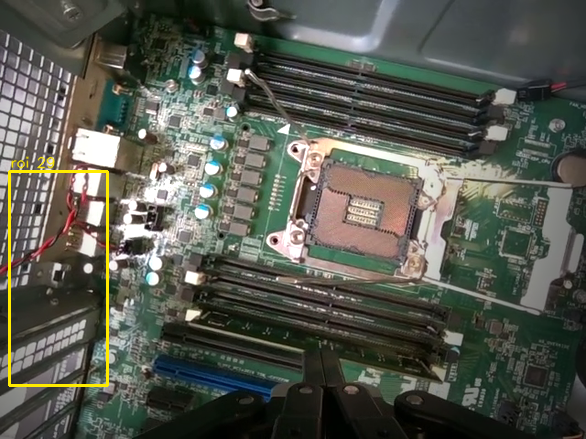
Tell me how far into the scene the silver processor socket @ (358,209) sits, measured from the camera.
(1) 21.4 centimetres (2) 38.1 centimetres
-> (1)
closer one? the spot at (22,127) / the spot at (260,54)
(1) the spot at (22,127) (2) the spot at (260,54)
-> (1)
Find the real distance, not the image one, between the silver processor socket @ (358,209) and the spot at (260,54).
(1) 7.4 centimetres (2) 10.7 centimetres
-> (2)
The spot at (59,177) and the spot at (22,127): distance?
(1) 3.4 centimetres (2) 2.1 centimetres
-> (1)
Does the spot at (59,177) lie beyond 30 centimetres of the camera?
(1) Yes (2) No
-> (2)
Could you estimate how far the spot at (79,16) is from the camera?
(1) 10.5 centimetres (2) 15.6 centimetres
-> (2)
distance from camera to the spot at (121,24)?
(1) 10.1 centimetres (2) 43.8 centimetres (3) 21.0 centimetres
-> (3)
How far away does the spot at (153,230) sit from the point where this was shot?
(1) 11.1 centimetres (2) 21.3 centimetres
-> (2)
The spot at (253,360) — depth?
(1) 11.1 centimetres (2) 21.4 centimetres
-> (2)
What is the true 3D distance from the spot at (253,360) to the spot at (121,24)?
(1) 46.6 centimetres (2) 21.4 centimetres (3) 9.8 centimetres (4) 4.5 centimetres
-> (2)
